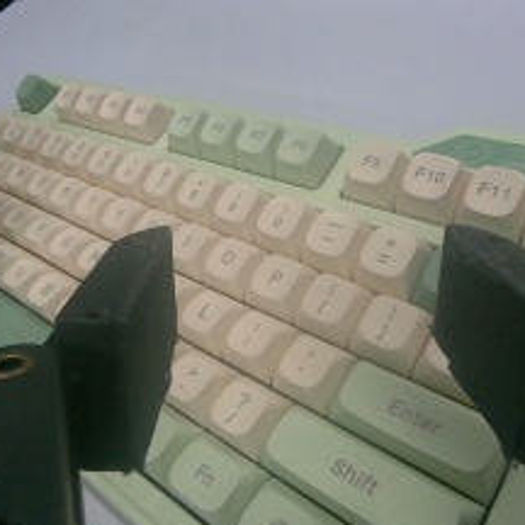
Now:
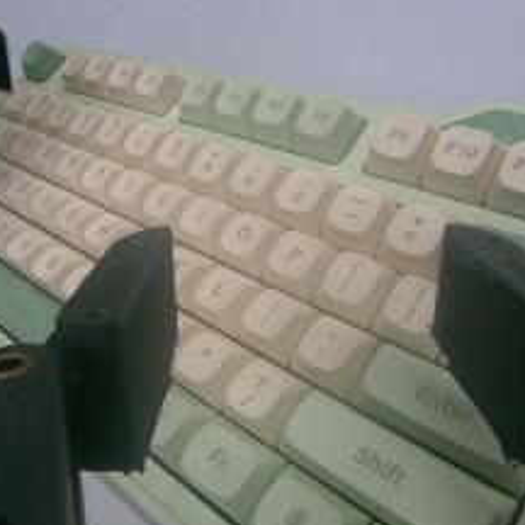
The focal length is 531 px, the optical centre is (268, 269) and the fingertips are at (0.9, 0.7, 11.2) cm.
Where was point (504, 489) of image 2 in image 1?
[472, 496]
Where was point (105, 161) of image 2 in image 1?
[97, 190]
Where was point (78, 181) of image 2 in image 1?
[71, 209]
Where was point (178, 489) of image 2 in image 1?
[167, 504]
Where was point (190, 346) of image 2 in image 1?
[178, 366]
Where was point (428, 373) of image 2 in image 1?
[400, 387]
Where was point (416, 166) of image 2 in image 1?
[389, 191]
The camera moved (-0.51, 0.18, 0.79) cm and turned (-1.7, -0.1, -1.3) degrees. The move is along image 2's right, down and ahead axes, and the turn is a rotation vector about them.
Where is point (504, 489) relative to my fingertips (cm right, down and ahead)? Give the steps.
Same point in image 1: (472, 496)
Lens distortion: small
Corrected for the turn = (472, 496) rotated by (1.7, 0.1, 1.3) degrees = (466, 482)
Shift in x = 466 - 504 = -38 px
Pixels from centre = 466 - 268 = 198 px
Depth = (focal length * move right - pixels from centre * move ahead) / shift = (531 * (-0.51) - 198 * 0.79) / (-38) = (-270.81 - 156.42) / (-38) = -427.23 / (-38) = 11.2 cm
Right of the camera = (x - centre x) * depth / focal length = (504 - 268) * 11.2 / 531 = 5.0 cm
Down from the camera = (y - centre y) * depth / focal length = (489 - 269) * 11.2 / 531 = 4.6 cm
Offset = (right, down, depth) - fingertips = (5.0, 4.6, 11.2) - (0.9, 0.7, 11.2) = (4.1, 3.9, 0.0) cm
Between the fingers? no
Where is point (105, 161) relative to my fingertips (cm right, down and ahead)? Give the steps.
Same point in image 1: (97, 190)
Lens distortion: small
Corrected for the turn = (97, 190) rotated by (1.7, 0.1, 1.3) degrees = (99, 170)
Shift in y = 170 - 161 = 9 px, too small to triangulate
Estimated depth ≈ 20.4 cm
Right of the camera = (x - centre x) * depth / focal length = (105 - 268) * 20.4 / 531 = -6.3 cm
Down from the camera = (y - centre y) * depth / focal length = (161 - 269) * 20.4 / 531 = -4.1 cm
Offset = (right, down, depth) - fingertips = (-6.3, -4.1, 20.4) - (0.9, 0.7, 11.2) = (-7.2, -4.8, 9.2) cm
Between the fingers? no
